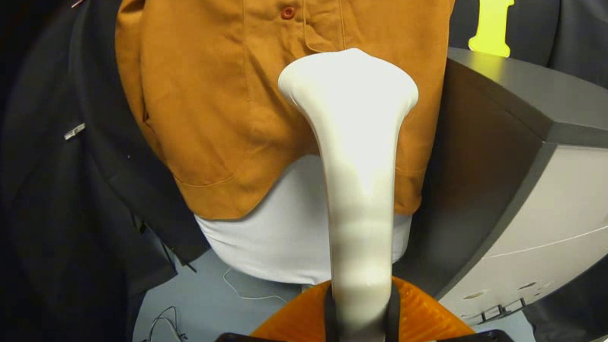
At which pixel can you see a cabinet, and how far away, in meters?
(557, 196), 0.109 meters

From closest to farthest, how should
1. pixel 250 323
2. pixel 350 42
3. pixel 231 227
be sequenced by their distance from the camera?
pixel 350 42 < pixel 231 227 < pixel 250 323

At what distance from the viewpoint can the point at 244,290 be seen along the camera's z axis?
4.119 feet

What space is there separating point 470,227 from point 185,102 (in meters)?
0.32

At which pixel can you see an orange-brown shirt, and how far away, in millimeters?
[237,59], 227 millimeters

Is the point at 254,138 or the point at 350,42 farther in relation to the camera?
the point at 254,138

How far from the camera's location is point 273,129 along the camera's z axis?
0.855 feet

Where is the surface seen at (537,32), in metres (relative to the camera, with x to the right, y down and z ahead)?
(0.712, -0.558, 0.409)

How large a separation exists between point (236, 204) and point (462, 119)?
0.28 metres

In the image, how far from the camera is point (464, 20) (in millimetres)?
469

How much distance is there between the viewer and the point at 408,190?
27.0 cm

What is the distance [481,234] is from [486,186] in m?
0.05

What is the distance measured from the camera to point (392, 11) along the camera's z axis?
0.18 m

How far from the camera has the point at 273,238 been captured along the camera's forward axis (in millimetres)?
346

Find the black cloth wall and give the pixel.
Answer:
[93, 143]

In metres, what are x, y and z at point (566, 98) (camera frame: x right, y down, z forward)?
(0.204, -0.073, 0.107)

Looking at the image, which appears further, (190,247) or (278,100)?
(190,247)

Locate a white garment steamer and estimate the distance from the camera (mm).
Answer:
(359, 196), 109 mm

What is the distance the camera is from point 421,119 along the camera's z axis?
22.9 centimetres

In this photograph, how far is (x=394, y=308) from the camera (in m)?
0.09

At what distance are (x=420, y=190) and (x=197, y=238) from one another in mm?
1189
